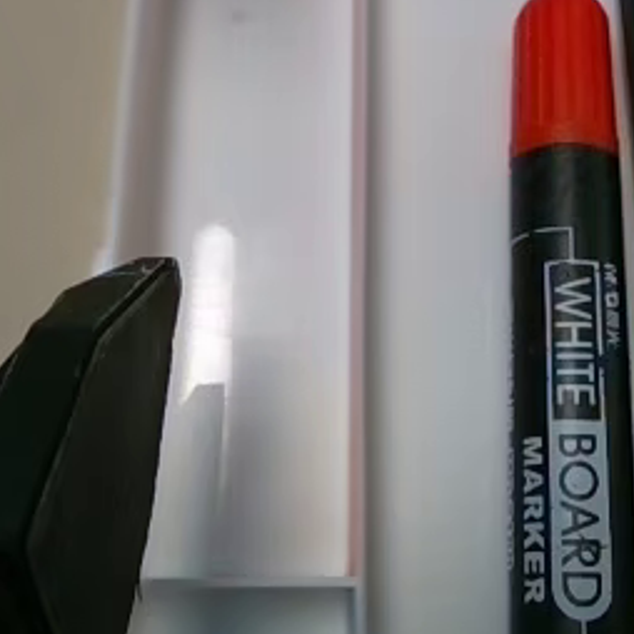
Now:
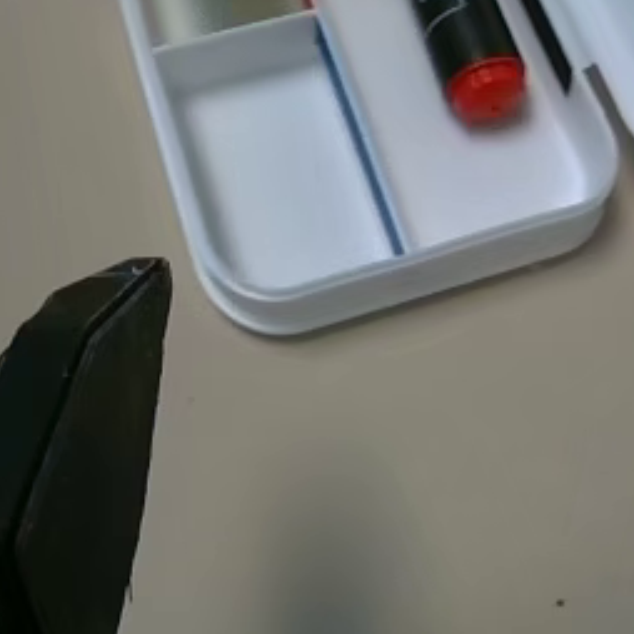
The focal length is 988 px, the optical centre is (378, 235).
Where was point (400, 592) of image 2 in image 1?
out of view
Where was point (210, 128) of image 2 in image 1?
out of view
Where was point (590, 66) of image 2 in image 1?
out of view
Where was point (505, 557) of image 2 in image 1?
out of view
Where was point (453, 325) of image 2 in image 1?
out of view
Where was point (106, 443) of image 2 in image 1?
on the gripper
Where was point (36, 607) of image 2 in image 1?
on the gripper
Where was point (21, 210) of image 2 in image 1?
out of view
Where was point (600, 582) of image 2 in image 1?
out of view
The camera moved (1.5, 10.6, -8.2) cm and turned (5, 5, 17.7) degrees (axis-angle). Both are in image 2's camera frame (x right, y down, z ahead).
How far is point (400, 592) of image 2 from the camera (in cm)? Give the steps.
In image 1: out of view, so can't triangulate
Depth ≈ 17.4 cm
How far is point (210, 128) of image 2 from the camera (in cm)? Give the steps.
In image 1: out of view, so can't triangulate
Depth ≈ 21.0 cm
